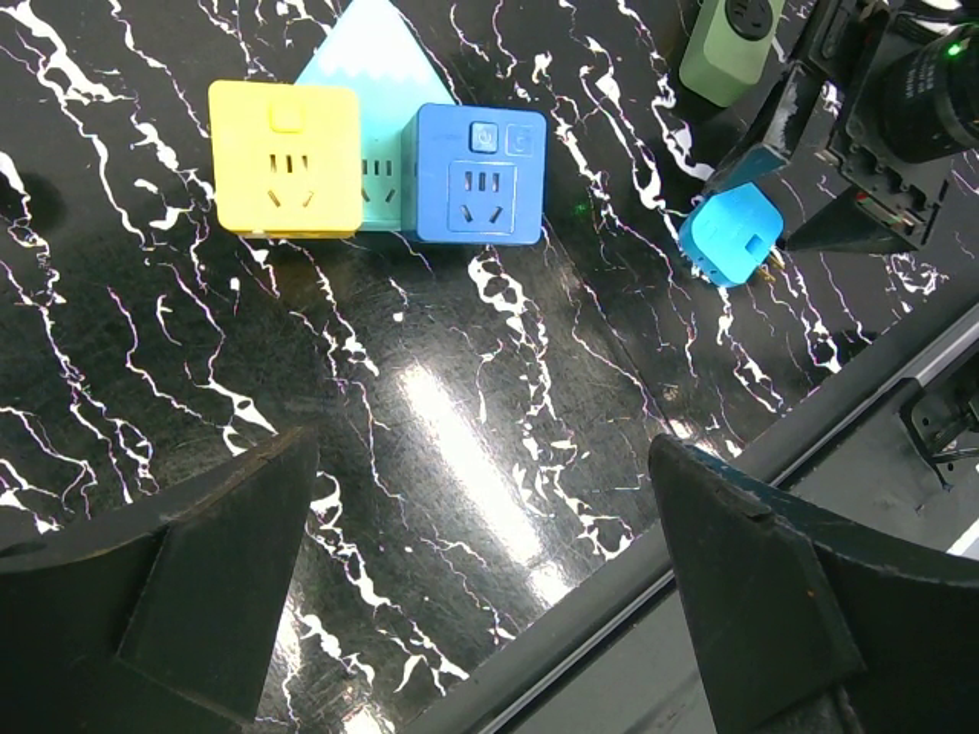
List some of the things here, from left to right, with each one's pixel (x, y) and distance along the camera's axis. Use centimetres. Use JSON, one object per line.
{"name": "yellow power socket cube", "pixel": [286, 158], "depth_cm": 24.7}
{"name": "teal triangular power strip", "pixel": [370, 49], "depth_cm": 30.4}
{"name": "blue power socket cube", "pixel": [471, 175], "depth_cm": 26.5}
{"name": "green plastic device", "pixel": [725, 55], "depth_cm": 38.6}
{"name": "blue power socket cube", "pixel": [731, 233], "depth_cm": 39.1}

